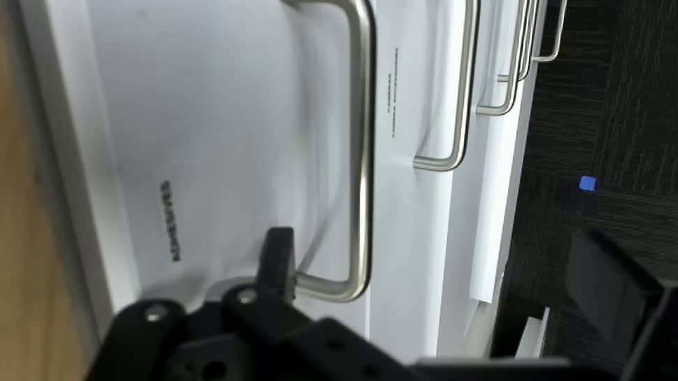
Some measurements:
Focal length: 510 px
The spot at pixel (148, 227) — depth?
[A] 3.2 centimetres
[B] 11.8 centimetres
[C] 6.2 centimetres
B
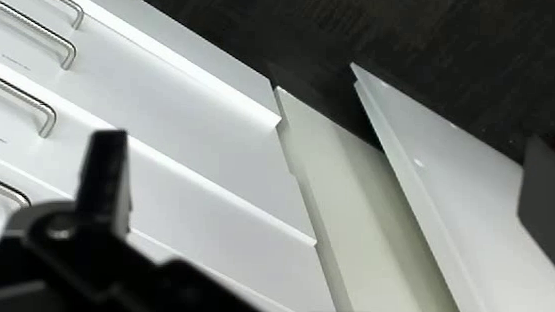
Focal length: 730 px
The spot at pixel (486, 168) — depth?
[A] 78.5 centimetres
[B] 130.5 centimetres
B
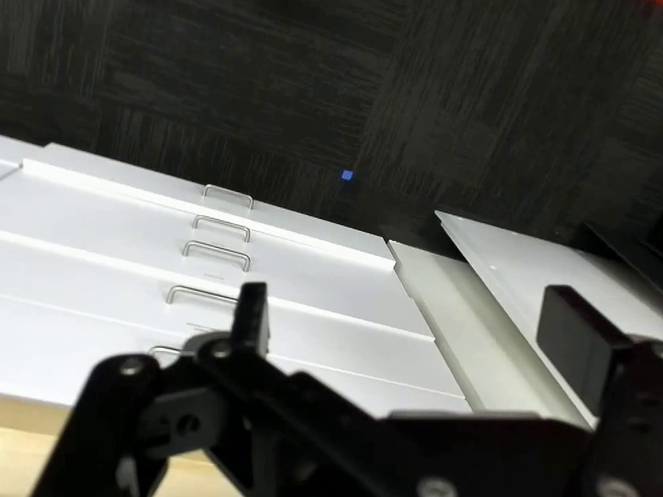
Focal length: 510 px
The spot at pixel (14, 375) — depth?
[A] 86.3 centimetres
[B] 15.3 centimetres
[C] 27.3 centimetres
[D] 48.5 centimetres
D
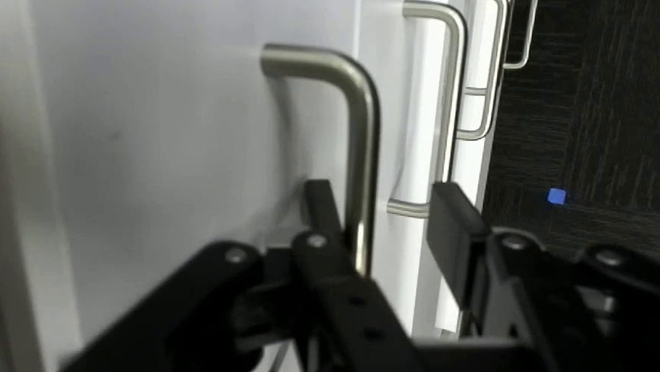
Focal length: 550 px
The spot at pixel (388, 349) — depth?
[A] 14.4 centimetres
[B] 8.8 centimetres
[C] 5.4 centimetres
B
